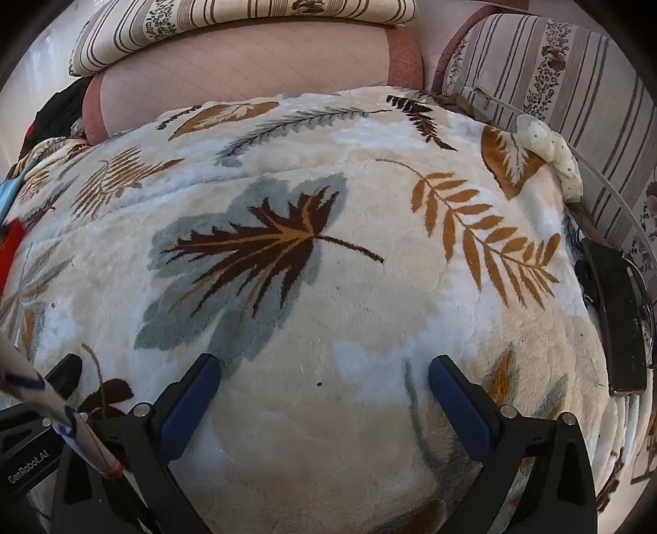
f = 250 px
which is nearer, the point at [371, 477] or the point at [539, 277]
the point at [371, 477]
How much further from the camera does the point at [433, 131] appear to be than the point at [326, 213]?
about 0.101 m
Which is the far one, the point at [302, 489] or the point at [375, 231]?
the point at [375, 231]
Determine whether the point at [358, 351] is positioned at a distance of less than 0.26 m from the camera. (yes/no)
yes
